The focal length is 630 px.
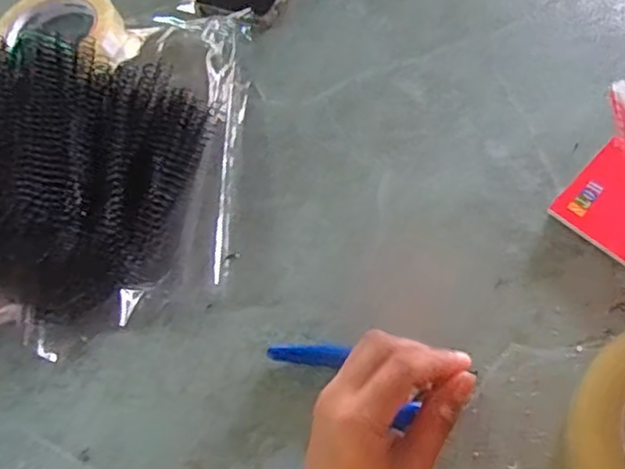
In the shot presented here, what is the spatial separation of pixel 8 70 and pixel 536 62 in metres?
0.40

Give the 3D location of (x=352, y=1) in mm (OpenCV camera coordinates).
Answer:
(38, -213, 569)

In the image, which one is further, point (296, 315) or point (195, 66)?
point (195, 66)

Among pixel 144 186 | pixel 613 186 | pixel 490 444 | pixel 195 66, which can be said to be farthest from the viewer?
pixel 195 66

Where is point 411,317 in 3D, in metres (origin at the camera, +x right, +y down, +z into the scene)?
(0.067, 0.056, 0.417)

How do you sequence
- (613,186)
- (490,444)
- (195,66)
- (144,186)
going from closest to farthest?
(490,444), (613,186), (144,186), (195,66)

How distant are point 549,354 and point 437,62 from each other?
26.0cm

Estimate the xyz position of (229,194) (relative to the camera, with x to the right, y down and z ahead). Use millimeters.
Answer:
(-60, -31, 505)

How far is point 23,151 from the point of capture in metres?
0.45

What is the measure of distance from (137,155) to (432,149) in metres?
0.22

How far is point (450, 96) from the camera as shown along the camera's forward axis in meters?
0.49

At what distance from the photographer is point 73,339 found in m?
0.48

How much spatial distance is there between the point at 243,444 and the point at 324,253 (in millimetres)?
134

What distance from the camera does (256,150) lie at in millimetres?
516

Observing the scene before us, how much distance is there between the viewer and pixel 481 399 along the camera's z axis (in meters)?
0.39

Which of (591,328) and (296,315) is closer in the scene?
(591,328)

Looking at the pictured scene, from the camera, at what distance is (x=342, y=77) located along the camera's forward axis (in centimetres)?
53.1

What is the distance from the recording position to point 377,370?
321 millimetres

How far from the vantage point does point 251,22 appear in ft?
1.88

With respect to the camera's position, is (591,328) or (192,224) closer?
(591,328)

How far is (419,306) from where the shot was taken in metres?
0.42

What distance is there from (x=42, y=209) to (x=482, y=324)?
0.950 ft

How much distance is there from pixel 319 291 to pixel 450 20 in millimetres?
268
